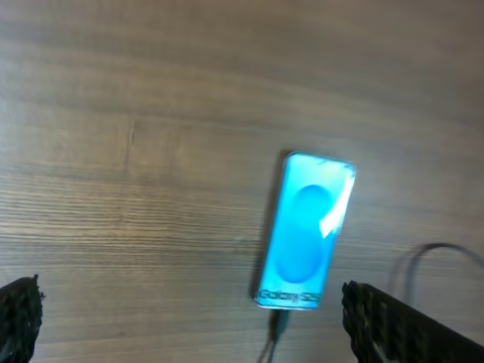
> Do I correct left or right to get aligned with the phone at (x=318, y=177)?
Right.
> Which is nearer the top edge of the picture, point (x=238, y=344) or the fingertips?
The fingertips.
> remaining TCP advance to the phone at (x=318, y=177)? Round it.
About 8 in.
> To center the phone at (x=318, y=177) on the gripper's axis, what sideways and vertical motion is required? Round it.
Right 4 in and down 2 in.
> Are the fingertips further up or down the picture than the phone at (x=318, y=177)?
Down.
